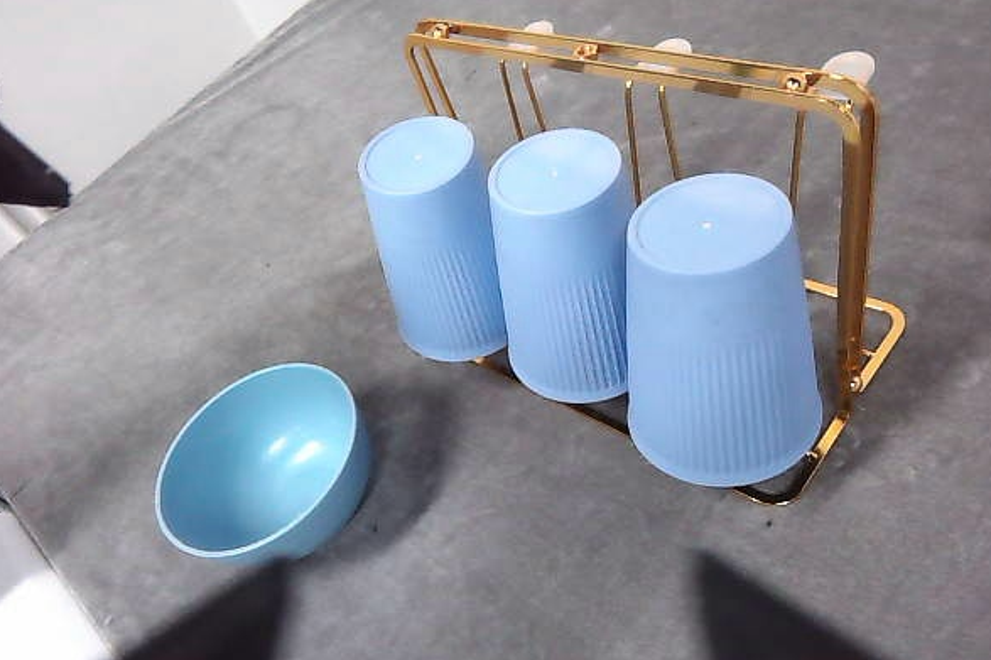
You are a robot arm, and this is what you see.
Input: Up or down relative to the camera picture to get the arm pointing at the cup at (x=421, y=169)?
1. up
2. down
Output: 1
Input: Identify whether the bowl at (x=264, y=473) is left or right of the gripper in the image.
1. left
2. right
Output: 1
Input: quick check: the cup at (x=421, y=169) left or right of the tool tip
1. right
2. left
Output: 2
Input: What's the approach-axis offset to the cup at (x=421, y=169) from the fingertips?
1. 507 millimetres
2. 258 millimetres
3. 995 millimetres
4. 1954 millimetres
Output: 2
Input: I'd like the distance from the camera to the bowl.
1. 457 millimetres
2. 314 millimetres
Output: 1
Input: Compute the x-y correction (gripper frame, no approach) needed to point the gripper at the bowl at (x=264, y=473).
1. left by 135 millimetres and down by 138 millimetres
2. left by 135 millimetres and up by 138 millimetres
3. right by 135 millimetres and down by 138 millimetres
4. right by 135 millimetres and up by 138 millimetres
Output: 1
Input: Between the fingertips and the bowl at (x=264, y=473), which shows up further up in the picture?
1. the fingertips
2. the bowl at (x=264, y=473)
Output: 2
